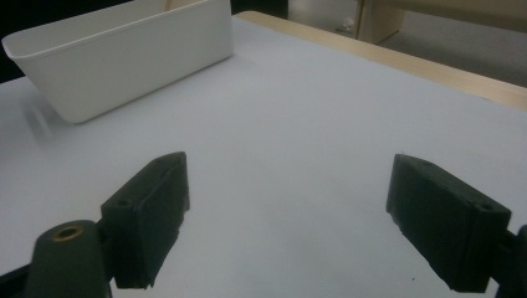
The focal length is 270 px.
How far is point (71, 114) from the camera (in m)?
0.33
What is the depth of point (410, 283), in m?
0.18
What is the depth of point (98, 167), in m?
0.28
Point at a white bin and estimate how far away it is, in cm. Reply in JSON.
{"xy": [96, 58], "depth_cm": 31.0}
